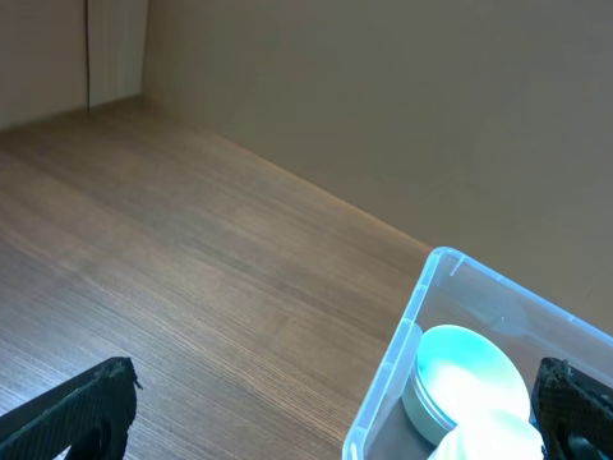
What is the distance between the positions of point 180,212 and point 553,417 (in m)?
0.53

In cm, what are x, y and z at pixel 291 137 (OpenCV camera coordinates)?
(-2.3, -15.2, 68.5)

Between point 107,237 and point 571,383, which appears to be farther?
point 107,237

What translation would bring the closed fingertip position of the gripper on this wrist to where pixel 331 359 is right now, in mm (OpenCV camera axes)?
(21, 105, 348)

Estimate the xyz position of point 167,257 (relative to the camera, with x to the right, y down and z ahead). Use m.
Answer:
(-0.159, 0.032, 0.492)

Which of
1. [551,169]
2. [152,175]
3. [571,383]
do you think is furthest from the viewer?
[152,175]

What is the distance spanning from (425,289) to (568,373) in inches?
11.44

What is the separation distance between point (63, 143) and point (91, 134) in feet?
0.15

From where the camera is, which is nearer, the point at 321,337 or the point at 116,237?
the point at 321,337

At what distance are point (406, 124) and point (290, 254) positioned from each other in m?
0.25

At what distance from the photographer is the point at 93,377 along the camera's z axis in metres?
0.08

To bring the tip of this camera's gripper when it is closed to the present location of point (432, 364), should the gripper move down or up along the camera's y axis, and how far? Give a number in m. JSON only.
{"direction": "down", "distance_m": 0.095}

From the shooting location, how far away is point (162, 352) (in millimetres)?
398

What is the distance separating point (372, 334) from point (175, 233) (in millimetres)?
270

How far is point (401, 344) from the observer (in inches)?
11.85

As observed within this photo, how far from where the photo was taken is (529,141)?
0.53 m

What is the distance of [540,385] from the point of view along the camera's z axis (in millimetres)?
89

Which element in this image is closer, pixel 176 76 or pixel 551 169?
pixel 551 169

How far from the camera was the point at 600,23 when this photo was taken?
44.1 cm

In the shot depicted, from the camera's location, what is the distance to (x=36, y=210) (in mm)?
493

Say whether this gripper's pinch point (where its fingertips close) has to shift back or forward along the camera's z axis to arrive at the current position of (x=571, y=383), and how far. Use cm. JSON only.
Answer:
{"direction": "back", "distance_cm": 1.8}

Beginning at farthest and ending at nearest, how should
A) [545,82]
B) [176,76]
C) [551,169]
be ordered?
[176,76] → [551,169] → [545,82]

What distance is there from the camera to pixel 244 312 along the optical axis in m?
0.46

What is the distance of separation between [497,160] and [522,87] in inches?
3.92

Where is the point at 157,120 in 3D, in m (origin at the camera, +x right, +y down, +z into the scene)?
(-0.252, -0.186, 0.726)

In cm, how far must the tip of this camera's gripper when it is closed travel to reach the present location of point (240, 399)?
31.9

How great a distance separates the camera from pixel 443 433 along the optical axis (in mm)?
352
